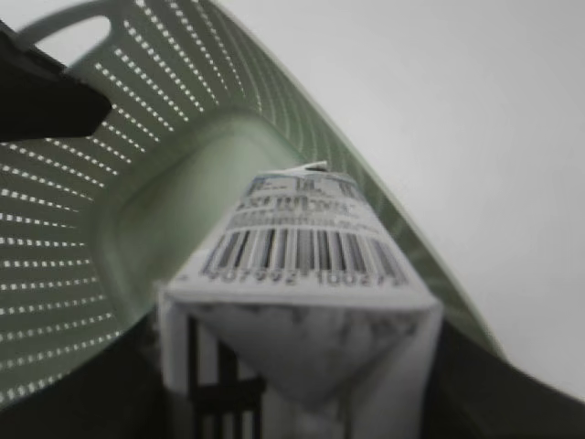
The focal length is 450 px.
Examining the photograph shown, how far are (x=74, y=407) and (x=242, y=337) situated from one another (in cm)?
2.4

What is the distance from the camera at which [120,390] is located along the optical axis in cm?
6.7

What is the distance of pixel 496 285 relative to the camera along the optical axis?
30.3 centimetres

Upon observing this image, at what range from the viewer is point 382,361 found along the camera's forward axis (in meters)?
0.071

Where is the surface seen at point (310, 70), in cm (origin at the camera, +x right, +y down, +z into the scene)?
(1.3, -10.4, 35.4)

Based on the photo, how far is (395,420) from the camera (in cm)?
7.5

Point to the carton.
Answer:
(302, 265)

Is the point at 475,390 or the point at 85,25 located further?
the point at 85,25

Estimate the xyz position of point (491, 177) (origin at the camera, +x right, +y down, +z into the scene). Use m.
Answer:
(0.137, -0.017, 0.315)

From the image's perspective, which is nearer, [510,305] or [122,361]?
[122,361]

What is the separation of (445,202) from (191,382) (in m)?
0.277

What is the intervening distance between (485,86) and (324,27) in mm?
130

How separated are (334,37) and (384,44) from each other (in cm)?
4.0

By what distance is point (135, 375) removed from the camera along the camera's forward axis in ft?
0.232

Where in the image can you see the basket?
(83, 238)

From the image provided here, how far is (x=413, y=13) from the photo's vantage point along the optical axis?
0.345 meters

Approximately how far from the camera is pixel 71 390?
0.221 feet

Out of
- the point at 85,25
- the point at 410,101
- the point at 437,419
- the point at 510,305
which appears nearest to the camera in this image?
the point at 437,419

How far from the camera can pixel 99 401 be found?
0.064 metres
